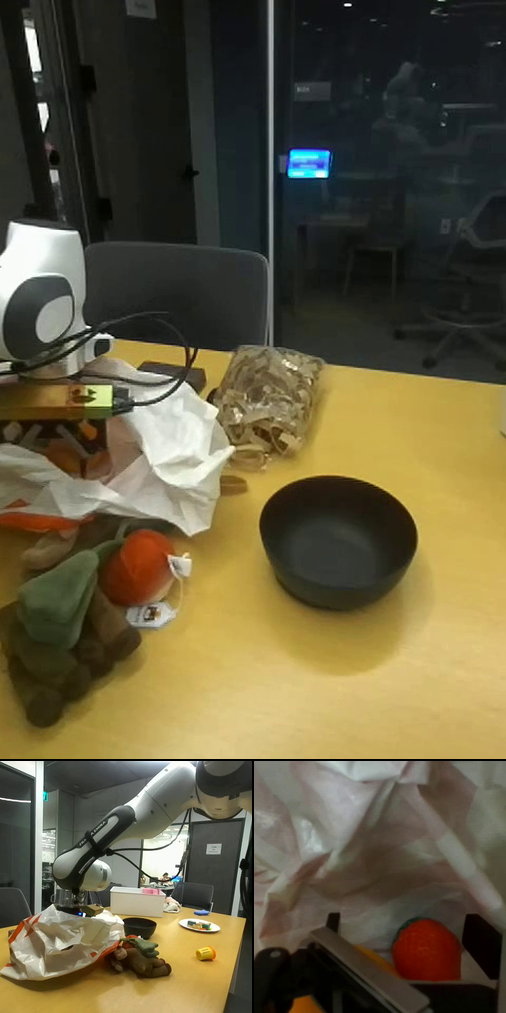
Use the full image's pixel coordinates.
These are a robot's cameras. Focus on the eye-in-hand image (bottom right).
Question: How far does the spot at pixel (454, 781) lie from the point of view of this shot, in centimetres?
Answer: The camera is 16.6 cm from the spot at pixel (454, 781).

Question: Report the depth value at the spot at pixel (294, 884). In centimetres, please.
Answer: Around 16.1 cm.

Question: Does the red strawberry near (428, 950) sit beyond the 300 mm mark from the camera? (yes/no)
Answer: no

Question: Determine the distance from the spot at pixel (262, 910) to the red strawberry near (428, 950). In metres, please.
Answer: Just about 0.108 m.

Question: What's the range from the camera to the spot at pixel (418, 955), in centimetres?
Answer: It's roughly 15.4 cm from the lens.

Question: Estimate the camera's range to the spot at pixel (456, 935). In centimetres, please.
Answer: It's about 19.7 cm away.

